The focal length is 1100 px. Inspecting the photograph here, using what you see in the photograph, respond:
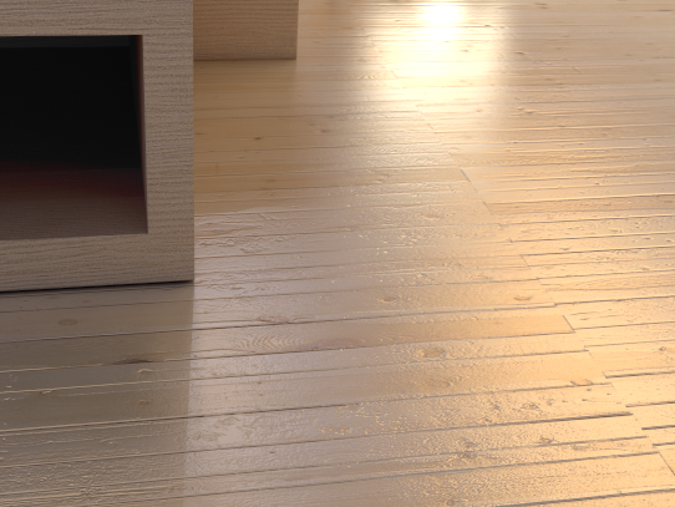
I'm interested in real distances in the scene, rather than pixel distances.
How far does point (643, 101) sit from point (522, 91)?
0.17 meters

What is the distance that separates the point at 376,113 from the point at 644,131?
0.36 meters

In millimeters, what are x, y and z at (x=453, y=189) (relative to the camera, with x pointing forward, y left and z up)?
(1294, -137, 75)

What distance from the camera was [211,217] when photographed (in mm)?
1202

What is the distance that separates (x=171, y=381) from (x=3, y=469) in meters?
0.16

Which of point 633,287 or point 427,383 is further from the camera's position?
point 633,287

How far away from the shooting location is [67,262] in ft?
3.42

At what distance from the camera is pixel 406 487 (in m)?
0.84

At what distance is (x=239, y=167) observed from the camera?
51.8 inches

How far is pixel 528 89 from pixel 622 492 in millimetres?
873

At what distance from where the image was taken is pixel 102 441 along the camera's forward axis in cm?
87

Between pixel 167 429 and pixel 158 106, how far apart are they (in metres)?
0.29

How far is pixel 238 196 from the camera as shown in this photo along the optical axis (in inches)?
49.2

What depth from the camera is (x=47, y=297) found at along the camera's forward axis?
1045mm

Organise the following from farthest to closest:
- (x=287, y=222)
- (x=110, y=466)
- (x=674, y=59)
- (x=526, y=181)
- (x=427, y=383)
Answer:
1. (x=674, y=59)
2. (x=526, y=181)
3. (x=287, y=222)
4. (x=427, y=383)
5. (x=110, y=466)

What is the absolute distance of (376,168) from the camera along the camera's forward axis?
4.38ft

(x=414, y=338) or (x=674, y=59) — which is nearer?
(x=414, y=338)

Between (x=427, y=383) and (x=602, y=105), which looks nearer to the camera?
(x=427, y=383)

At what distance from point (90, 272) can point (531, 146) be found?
63 cm

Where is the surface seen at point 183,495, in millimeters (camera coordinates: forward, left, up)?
(819, 112, -176)

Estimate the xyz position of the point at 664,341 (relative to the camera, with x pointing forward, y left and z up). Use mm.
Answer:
(1030, -305, -82)

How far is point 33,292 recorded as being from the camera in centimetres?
105

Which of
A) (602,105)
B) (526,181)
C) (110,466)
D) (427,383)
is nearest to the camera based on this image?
(110,466)
